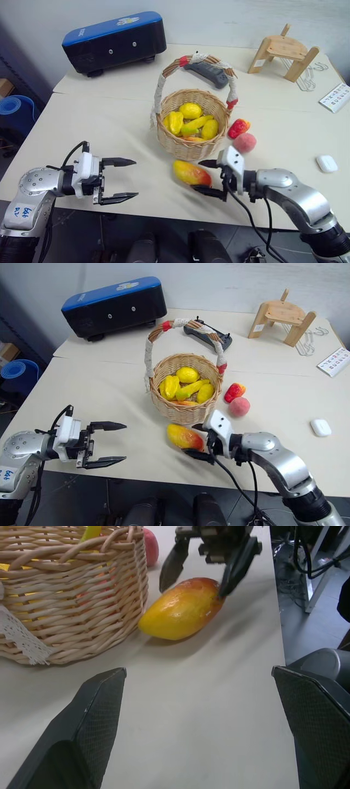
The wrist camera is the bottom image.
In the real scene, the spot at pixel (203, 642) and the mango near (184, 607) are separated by 5 cm, point to point.
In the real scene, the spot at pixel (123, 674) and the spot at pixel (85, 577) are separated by 12 cm, point to point.
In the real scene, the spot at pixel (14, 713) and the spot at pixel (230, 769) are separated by 19 cm, point to point.
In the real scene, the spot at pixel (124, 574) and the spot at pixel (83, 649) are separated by 8 cm, point to point.
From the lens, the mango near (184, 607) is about 22 cm away.
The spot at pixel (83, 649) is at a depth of 21 cm.
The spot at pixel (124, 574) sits 20 cm from the camera.
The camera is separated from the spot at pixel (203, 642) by 25 cm.
